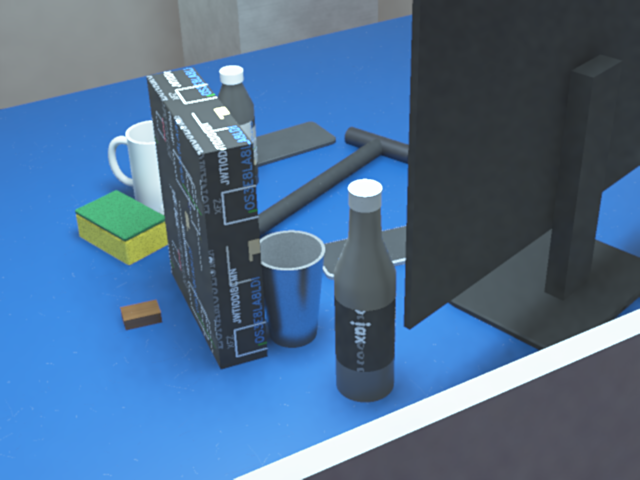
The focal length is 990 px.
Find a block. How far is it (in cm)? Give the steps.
Location: (141, 314)
Opposite edges: (122, 319), (159, 310)
Size in pixels = sqrt((159 - 122)^2 + (319 - 310)^2) = 38 px
Real size: about 4.2 cm
Depth = focal length * real size / size in pixels = 990 * 4.2 / 38 = 109.4 cm
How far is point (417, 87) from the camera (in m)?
0.804
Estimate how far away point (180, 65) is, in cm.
389.8
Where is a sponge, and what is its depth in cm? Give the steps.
Location: (122, 227)
Opposite edges: (85, 205), (160, 248)
Size in pixels = sqrt((160 - 85)^2 + (248 - 205)^2) = 86 px
Real size: about 11.3 cm
Depth = focal length * real size / size in pixels = 990 * 11.3 / 86 = 130.1 cm
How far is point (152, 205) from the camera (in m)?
1.299
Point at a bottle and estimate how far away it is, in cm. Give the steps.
Location: (365, 301)
Opposite edges: (334, 291), (395, 291)
Size in pixels = 395 - 334 = 61 px
Real size: about 5.8 cm
Depth = focal length * real size / size in pixels = 990 * 5.8 / 61 = 94.1 cm
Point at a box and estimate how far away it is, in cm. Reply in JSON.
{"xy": [210, 214], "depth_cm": 93.9}
